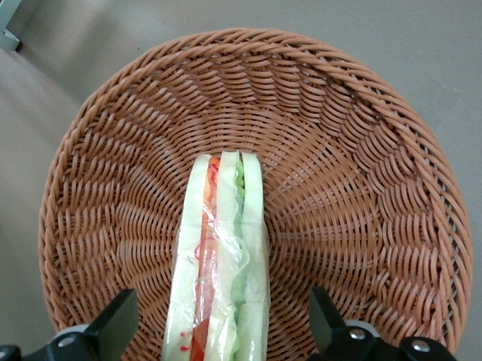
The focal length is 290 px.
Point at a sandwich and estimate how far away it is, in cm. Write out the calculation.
Location: (222, 263)
Opposite edges: (175, 253), (268, 261)
Span in pixels = √((268 − 175)² + (261 − 253)²) = 93 px
Actual span ≈ 5.3 cm
Distance = focal length × actual span / span in pixels = 290 × 5.3 / 93 = 16.5 cm
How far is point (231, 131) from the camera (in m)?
0.23
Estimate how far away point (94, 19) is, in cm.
28.1
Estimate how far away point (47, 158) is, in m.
0.29
